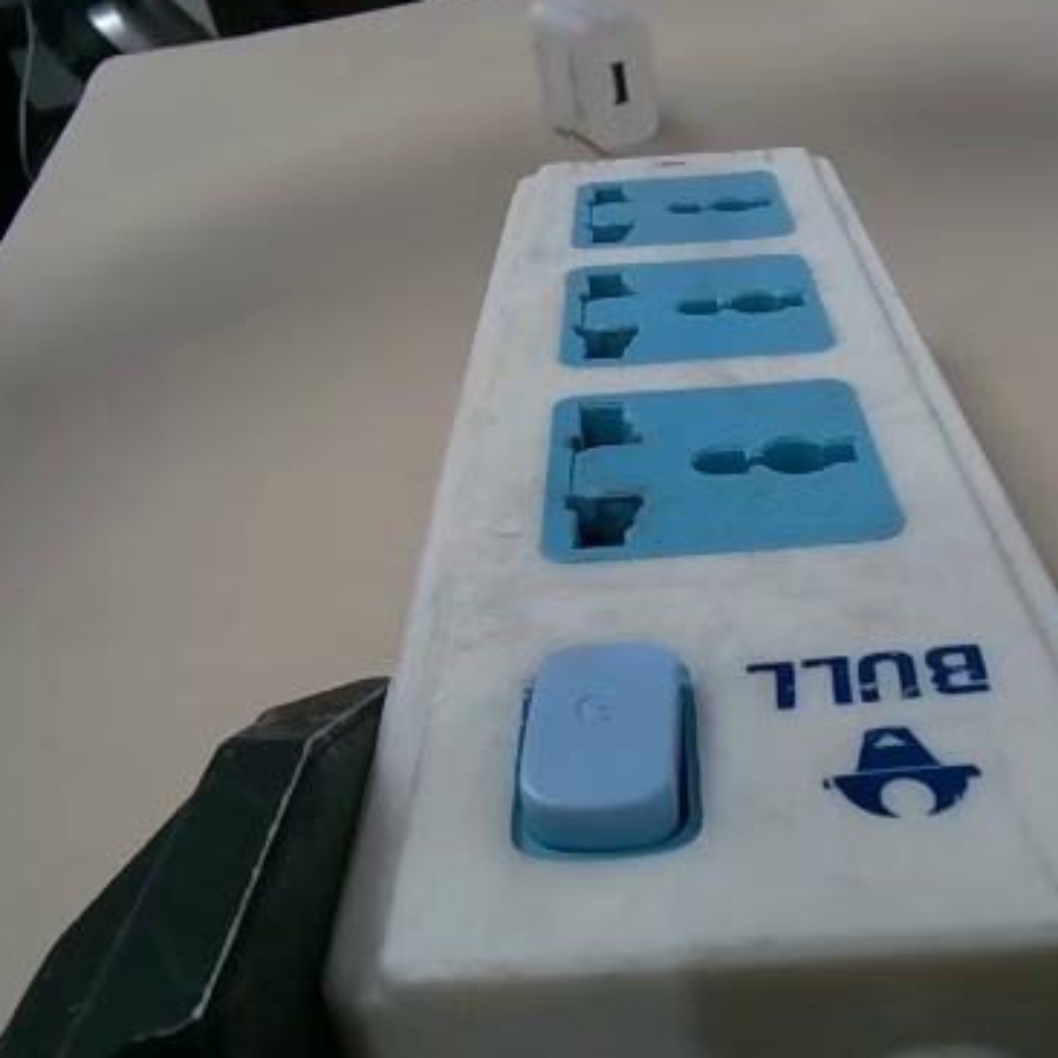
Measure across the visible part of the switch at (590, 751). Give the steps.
Real span ≈ 1.2 cm
Edge pixels: (518, 751), (695, 751)
Span in pixels = 695 - 518 = 177 px
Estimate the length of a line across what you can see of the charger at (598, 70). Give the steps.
Real span ≈ 3.1 cm
Edge pixels: (540, 79), (652, 63)
Span in pixels = √((652 - 540)² + (79 - 63)²) = 113 px
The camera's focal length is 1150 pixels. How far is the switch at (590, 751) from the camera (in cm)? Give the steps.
Depth = focal length × real span / span in pixels = 1150 × 1.2 / 177 = 7.8 cm
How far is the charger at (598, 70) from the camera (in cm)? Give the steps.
Depth = focal length × real span / span in pixels = 1150 × 3.1 / 113 = 31.5 cm
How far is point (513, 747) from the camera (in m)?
0.080
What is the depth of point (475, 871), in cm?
7.1
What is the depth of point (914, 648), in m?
0.084
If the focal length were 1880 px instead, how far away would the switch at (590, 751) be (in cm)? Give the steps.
Depth = focal length × real span / span in pixels = 1880 × 1.2 / 177 = 12.7 cm
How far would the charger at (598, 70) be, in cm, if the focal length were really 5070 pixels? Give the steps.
Depth = focal length × real span / span in pixels = 5070 × 3.1 / 113 = 139.1 cm
